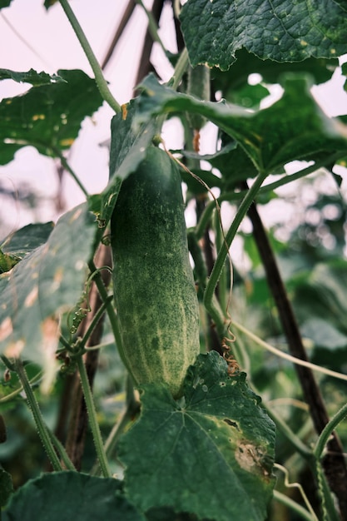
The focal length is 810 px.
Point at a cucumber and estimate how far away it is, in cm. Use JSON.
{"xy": [153, 275], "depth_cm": 56.2}
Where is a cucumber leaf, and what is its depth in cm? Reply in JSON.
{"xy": [125, 153], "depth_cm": 53.9}
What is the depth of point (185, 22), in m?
0.650
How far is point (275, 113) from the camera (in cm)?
46.6
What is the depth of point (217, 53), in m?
0.626
